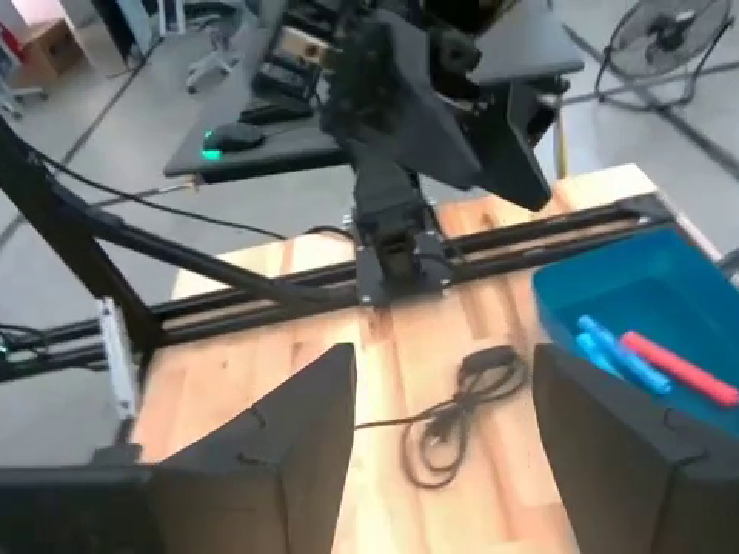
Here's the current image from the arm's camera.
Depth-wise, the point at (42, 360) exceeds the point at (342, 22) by 0.506 meters.
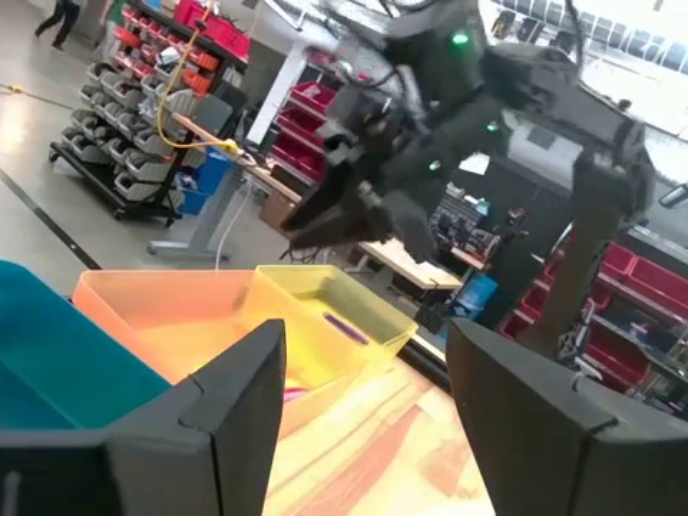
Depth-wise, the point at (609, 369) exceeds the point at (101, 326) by 3.366 meters.
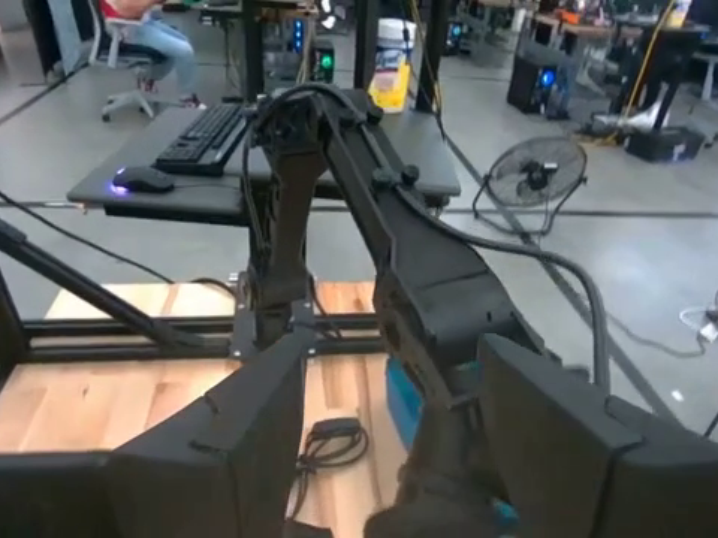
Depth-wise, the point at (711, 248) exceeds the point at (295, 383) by 2.920 meters.
